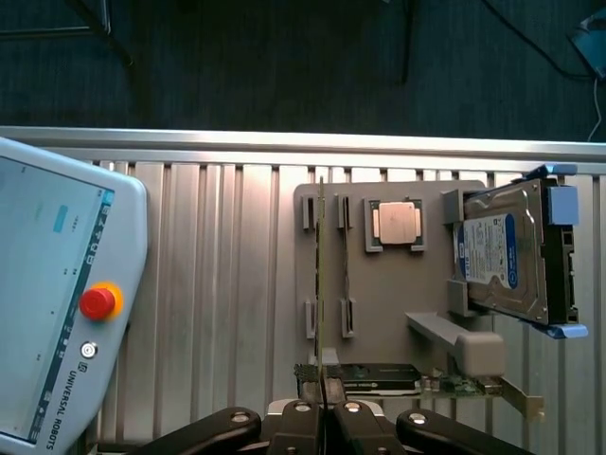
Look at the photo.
Please tell me the depth of the bench at [219, 285] as seen from the camera.
Answer: roughly 15.9 in
For the grey holder at [398, 285] and the surface at [205, 45], whose distance to the camera is larger?
Answer: the surface at [205, 45]
Report the depth value at the surface at [404, 346].
Answer: roughly 15.5 in
Would you say the surface at [467, 304] lies more than 30 in from where the camera is?
Answer: no
i need the depth for the surface at [523, 18]
Answer: roughly 51.8 in
From where this photo was taken, how far away is the surface at [53, 209]?
Answer: roughly 14.6 in
I'd like the distance from the camera to the surface at [80, 324].
Answer: roughly 14.4 in
